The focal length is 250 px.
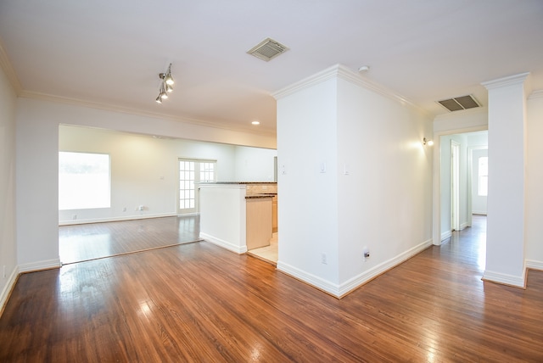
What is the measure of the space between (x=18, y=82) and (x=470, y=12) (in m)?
4.63

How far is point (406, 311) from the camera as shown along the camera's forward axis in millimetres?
2285

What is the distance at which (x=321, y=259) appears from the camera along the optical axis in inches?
110

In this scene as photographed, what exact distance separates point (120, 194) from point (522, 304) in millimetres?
8722

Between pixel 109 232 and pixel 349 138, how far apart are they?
5.80 m

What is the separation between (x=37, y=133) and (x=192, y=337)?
3545 millimetres

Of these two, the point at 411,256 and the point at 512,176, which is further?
the point at 411,256

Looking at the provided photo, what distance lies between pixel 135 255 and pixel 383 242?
378cm

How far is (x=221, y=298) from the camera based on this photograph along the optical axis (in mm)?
2547

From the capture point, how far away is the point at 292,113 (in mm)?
3131

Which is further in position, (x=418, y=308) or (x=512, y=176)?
(x=512, y=176)

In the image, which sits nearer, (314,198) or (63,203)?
(314,198)

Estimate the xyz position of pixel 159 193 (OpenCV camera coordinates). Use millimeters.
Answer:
(-3730, 411, 8227)

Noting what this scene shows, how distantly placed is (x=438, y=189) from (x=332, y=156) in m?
3.03

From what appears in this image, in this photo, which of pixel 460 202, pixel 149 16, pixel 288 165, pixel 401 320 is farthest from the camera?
pixel 460 202

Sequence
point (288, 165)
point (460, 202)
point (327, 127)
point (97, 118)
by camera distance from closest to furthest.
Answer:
point (327, 127) → point (288, 165) → point (97, 118) → point (460, 202)

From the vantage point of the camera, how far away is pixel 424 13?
5.77 ft

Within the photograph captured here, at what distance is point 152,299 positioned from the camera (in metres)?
2.53

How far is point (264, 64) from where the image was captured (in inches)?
99.5

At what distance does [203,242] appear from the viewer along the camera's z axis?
4797mm

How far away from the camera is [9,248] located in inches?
113

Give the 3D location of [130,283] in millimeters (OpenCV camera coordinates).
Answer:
(-1678, 1214, 2922)

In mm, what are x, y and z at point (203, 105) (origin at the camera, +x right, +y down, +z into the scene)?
(-1081, -1201, 3893)
